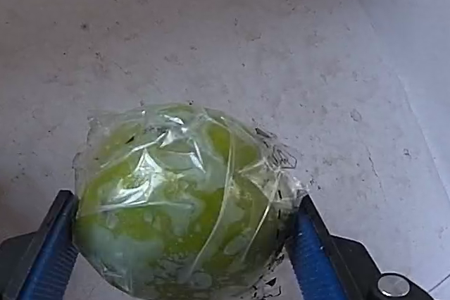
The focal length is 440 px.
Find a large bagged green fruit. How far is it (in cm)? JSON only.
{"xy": [187, 196], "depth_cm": 9.5}
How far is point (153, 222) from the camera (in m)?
0.10
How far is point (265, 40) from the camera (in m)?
0.21
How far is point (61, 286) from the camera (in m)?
0.10
